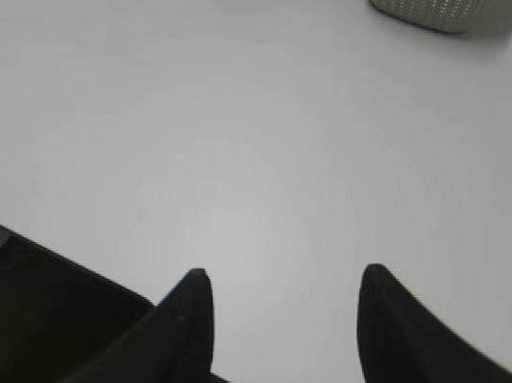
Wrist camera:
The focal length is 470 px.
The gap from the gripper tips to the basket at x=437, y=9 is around 431 mm.
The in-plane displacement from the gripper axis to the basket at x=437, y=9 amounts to 152 mm right and 55 mm up.
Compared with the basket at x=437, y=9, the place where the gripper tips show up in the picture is lower.
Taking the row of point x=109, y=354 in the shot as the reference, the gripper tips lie above it.
